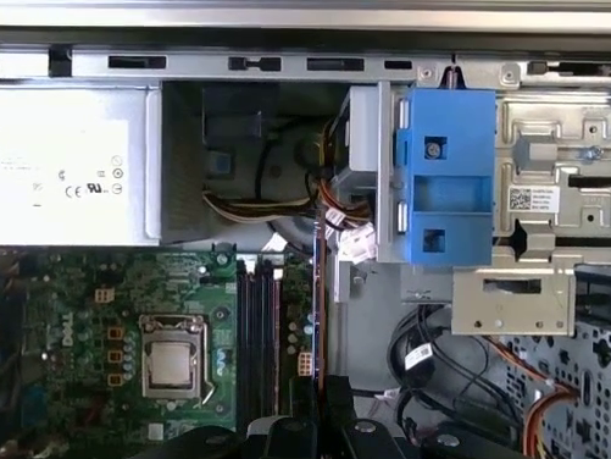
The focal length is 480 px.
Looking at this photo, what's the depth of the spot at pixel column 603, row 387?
Looks like 28.0 centimeters.
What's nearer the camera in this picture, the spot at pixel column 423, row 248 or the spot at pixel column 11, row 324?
The spot at pixel column 423, row 248 is closer.
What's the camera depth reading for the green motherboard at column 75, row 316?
Looks like 37.0 centimeters.
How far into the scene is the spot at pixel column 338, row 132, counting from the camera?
28.8 centimeters from the camera.
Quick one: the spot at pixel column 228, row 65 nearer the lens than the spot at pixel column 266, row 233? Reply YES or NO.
YES.
